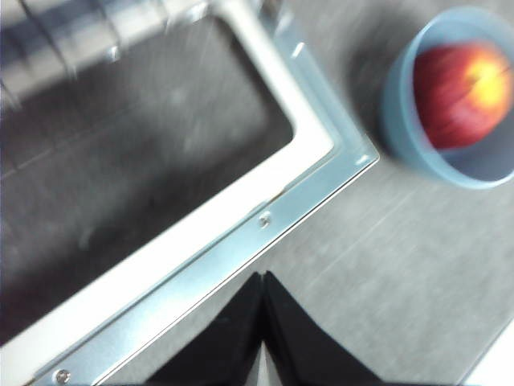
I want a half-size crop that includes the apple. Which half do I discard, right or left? Left.
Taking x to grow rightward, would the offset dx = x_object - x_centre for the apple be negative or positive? Positive.
